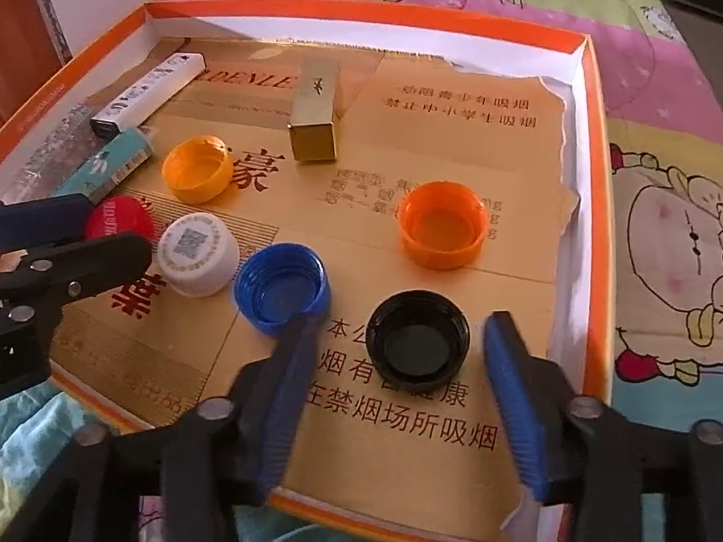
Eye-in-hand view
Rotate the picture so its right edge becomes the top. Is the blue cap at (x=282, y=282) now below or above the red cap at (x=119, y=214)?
Above
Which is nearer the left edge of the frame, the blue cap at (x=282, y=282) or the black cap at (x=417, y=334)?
The blue cap
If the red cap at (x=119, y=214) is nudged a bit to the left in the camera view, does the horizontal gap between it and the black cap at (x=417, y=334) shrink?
No
